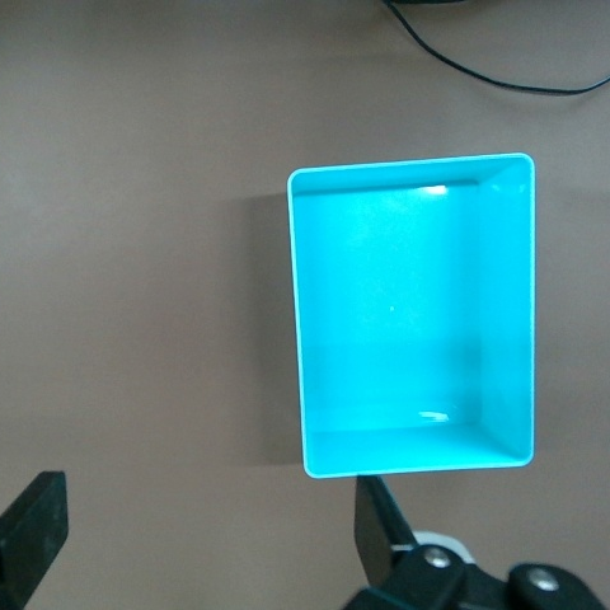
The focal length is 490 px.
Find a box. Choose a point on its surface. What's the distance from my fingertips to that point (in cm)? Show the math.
Where the fingertips would meet: at (215, 486), depth: about 16.4 cm
Box: at (413, 314), depth: about 59.6 cm
Ahead = object depth - fingertip depth = 59.6 - 16.4 = 43.2 cm
Right of the fingertips: about 21.1 cm
Down from the fingertips: about -5.1 cm
Distance = sqrt(ahead^2 + right^2 + down^2) = sqrt(43.2^2 + 21.1^2 + (-5.1)^2) = 48.3 cm
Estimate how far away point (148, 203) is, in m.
0.59
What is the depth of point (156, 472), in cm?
62.9
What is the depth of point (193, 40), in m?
0.57
